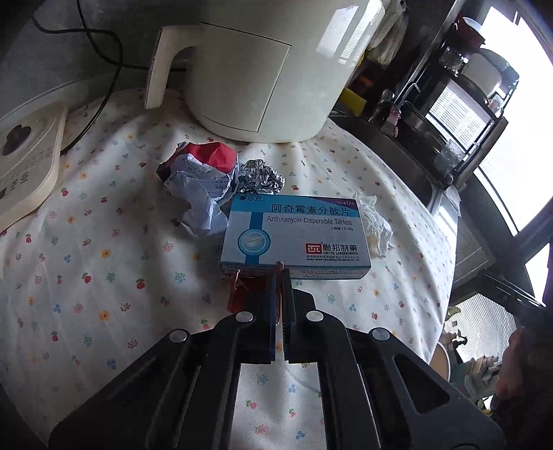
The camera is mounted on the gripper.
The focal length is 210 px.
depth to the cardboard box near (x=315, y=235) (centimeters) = 14.6
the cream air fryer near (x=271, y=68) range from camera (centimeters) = 16.8
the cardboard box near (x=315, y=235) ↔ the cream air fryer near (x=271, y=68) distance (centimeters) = 16.3
